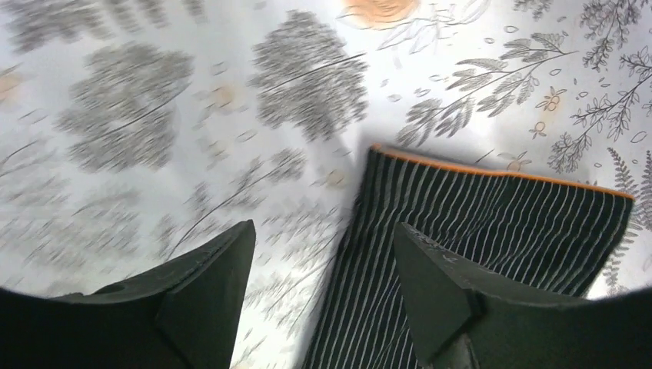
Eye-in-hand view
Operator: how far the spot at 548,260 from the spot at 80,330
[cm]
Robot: 22.7 centimeters.
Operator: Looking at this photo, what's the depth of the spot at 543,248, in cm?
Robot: 19.6 centimeters.
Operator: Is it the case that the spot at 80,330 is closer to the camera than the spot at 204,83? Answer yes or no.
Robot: Yes.
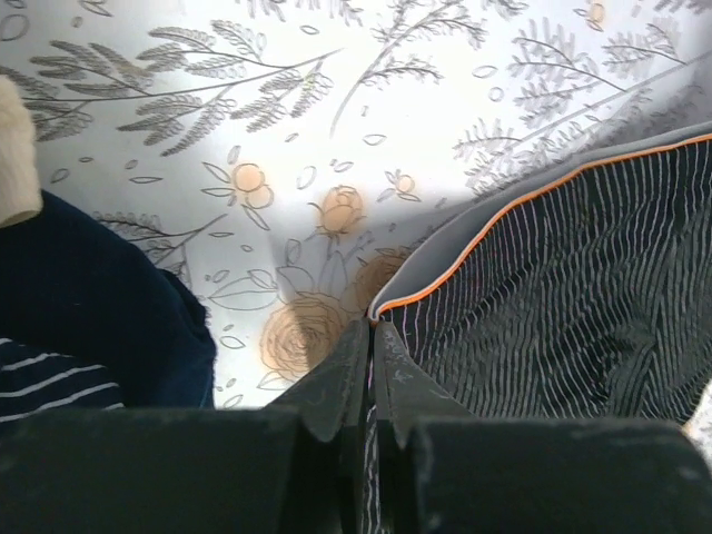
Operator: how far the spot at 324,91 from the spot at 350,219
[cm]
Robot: 5.0 centimeters.
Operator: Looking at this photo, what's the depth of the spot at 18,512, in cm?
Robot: 3.0 centimeters.
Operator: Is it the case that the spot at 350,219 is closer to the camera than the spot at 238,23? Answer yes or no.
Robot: No.
